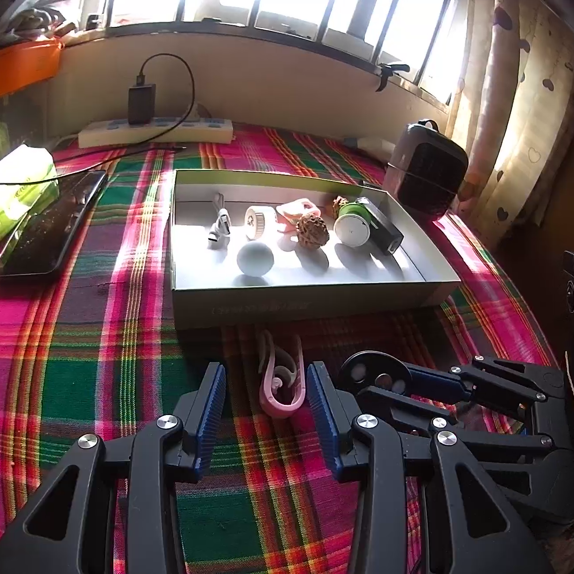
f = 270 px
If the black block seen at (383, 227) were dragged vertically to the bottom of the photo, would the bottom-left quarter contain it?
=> no
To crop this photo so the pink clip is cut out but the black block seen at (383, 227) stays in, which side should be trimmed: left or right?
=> left
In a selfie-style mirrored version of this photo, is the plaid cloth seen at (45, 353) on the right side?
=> yes
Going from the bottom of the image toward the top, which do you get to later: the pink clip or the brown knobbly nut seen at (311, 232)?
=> the brown knobbly nut
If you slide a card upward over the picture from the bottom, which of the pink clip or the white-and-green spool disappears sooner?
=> the pink clip
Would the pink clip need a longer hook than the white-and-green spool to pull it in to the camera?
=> no
